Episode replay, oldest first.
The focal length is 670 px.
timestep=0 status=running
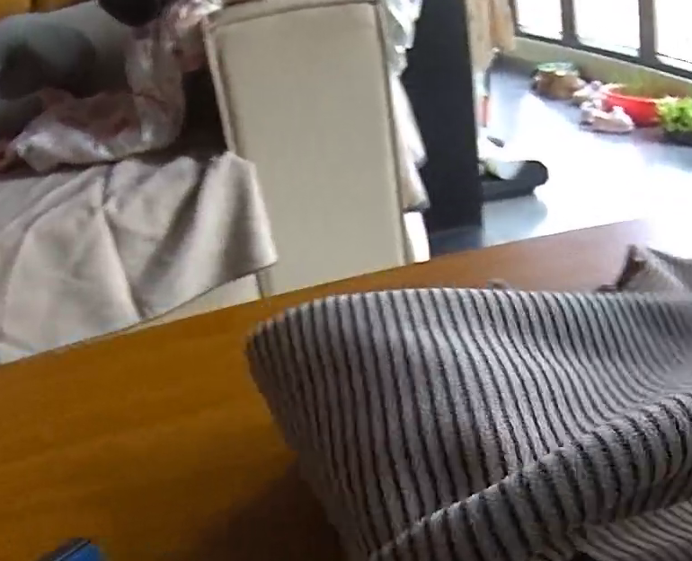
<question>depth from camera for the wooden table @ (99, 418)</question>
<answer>27.5 cm</answer>
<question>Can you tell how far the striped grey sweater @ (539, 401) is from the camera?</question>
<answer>15.8 cm</answer>
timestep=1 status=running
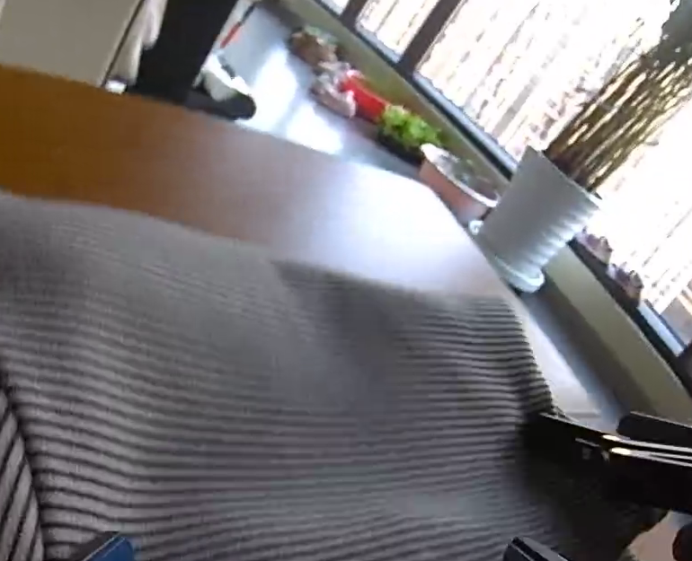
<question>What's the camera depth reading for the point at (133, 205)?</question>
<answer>32.4 cm</answer>
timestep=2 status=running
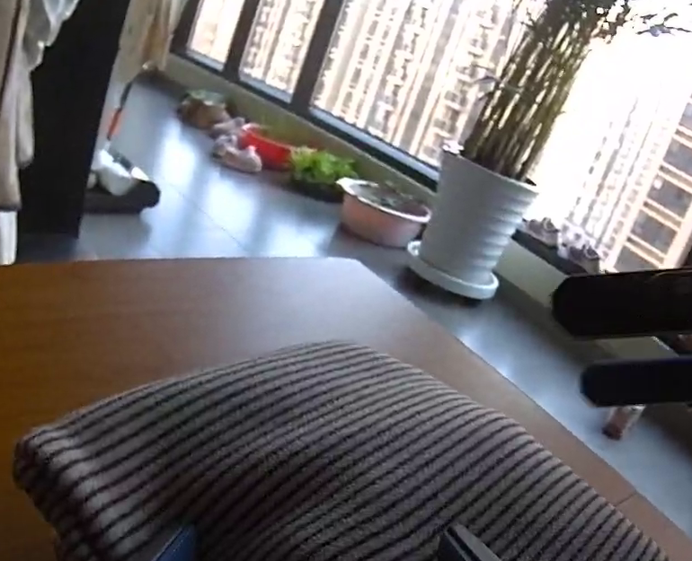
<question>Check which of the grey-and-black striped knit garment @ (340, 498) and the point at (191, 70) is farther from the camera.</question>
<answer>the point at (191, 70)</answer>
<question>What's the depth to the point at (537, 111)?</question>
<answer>197.3 cm</answer>
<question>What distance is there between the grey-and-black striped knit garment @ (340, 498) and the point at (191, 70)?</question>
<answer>388.6 cm</answer>
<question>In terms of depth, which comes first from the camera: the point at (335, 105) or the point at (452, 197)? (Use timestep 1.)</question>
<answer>the point at (452, 197)</answer>
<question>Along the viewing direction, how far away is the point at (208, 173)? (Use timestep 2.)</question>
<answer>250.0 cm</answer>
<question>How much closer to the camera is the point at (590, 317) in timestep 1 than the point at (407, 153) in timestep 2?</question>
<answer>56.5 cm</answer>
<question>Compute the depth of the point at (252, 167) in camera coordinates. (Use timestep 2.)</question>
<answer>268.2 cm</answer>
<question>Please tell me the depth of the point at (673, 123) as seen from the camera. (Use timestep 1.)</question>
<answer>206.7 cm</answer>
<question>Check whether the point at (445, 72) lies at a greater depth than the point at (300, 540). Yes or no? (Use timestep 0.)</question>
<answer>yes</answer>
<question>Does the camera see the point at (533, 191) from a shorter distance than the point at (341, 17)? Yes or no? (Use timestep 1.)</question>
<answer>yes</answer>
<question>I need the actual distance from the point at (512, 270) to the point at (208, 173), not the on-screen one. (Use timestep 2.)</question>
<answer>116.7 cm</answer>
